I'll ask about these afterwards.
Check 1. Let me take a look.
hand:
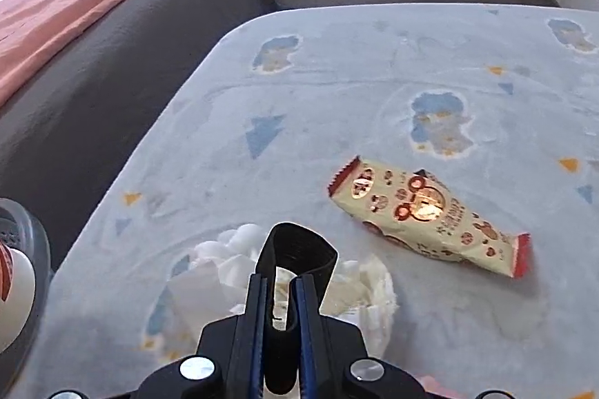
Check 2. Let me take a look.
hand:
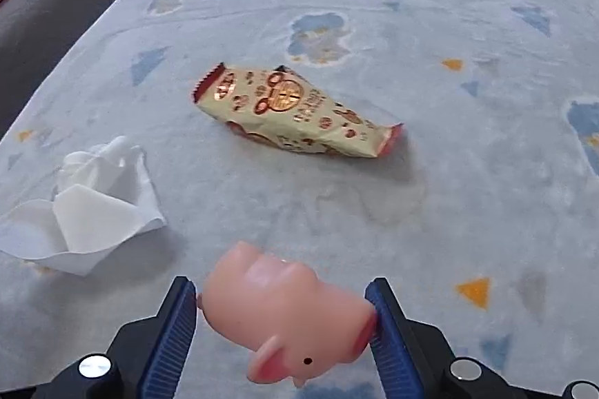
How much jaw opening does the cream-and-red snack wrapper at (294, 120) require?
Somewhere near 4.1 centimetres.

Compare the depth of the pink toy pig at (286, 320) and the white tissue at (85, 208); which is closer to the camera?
The pink toy pig sits closer.

